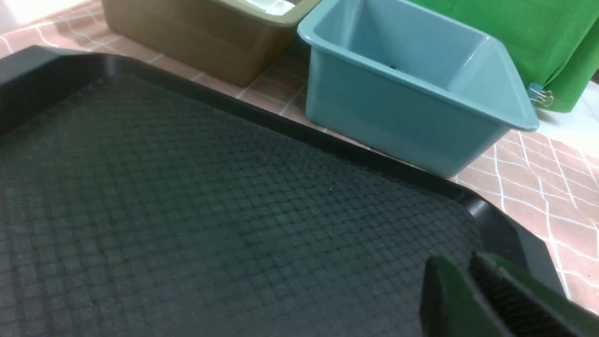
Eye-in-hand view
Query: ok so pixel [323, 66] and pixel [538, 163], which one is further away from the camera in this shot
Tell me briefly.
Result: Pixel [538, 163] is deeper.
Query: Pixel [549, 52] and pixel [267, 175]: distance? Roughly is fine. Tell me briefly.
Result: Looks like 480 millimetres.
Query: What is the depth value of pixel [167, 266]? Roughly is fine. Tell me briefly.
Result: The camera is 258 millimetres from pixel [167, 266].
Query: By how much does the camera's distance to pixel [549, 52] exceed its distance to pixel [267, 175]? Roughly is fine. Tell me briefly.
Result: by 248 millimetres
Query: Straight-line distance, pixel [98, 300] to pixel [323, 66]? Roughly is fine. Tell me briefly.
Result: They're about 263 millimetres apart.
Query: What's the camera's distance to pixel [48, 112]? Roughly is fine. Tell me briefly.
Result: Roughly 330 millimetres.
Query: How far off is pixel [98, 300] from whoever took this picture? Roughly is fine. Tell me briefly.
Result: Close to 229 millimetres.
